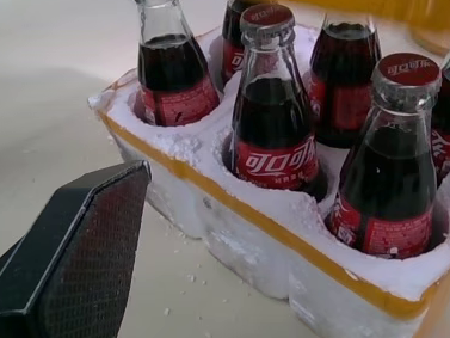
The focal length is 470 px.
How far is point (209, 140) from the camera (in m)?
0.30
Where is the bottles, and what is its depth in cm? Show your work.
Pixel: (275, 130)
Endpoints: (231, 114), (309, 98)
Size in pixels = √((309 − 231)² + (114 − 98)²) = 80 px
Actual size ≈ 4.5 cm
Depth = focal length × actual size ÷ size in pixels = 470 × 4.5 ÷ 80 = 26.4 cm
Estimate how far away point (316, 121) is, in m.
0.32
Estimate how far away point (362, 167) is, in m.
0.22
